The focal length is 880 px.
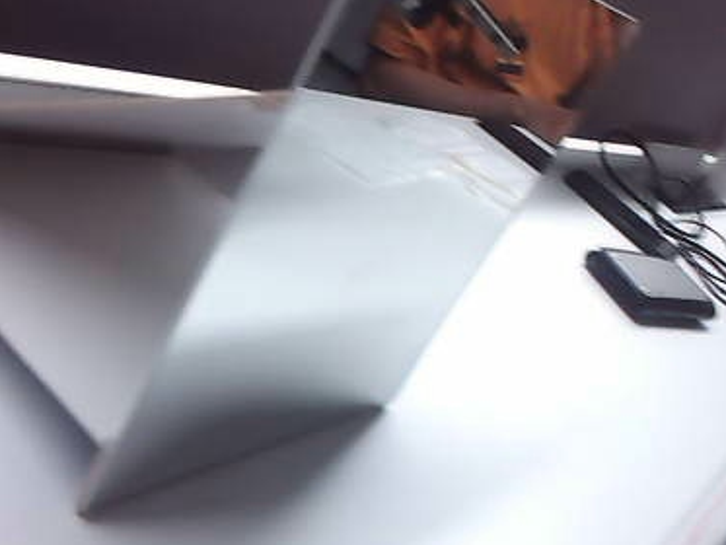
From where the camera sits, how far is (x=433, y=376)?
53.6cm

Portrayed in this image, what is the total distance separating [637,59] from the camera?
39.75 inches

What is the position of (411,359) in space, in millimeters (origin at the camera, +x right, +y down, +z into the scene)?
(25, 45, 460)

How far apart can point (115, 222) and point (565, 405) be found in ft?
1.035

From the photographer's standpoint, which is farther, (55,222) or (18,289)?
(55,222)

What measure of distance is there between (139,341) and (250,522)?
9.6 cm

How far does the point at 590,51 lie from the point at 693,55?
0.833 meters

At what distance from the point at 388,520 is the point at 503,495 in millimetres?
92

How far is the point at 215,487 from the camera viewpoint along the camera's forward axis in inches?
14.52

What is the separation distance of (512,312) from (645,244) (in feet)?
1.187

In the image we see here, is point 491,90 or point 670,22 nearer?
point 491,90

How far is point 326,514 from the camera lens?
0.391m

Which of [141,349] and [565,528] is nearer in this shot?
[141,349]

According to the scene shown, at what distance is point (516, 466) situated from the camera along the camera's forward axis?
19.93 inches

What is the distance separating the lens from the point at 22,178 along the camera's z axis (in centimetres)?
45.3

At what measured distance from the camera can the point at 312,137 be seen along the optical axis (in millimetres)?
263

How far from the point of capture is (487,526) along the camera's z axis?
446 millimetres

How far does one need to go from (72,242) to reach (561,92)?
0.774ft

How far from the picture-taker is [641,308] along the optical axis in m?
0.771

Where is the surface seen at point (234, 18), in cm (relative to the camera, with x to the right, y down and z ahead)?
(-8.5, -17.0, 61.5)

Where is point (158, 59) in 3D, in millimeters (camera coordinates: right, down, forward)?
(-130, -136, 592)

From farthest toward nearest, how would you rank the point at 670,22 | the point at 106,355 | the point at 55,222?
1. the point at 670,22
2. the point at 55,222
3. the point at 106,355

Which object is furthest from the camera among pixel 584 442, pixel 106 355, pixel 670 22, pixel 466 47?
pixel 670 22
